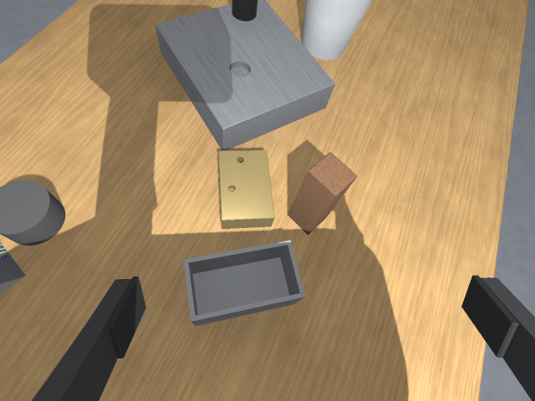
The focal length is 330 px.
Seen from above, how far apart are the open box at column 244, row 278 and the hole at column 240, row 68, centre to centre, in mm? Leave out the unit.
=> 198
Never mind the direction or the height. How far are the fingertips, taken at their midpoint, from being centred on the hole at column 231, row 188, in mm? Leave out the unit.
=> 110
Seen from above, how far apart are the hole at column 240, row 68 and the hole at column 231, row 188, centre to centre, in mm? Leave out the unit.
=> 120
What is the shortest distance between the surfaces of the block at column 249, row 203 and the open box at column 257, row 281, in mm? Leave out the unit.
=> 26
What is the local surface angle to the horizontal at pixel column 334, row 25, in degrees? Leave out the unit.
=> 83
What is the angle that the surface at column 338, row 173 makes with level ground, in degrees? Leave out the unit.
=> 0
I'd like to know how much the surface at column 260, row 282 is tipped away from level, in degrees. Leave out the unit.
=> 0
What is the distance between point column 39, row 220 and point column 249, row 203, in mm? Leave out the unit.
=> 154
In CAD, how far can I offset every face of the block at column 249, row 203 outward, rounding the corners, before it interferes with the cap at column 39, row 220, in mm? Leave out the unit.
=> 125
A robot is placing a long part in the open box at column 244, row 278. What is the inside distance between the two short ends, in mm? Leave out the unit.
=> 72
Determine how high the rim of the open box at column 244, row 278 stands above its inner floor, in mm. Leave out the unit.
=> 35
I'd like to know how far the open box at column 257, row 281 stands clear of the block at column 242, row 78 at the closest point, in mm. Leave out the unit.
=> 107
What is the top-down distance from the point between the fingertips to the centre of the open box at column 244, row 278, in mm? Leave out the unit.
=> 32
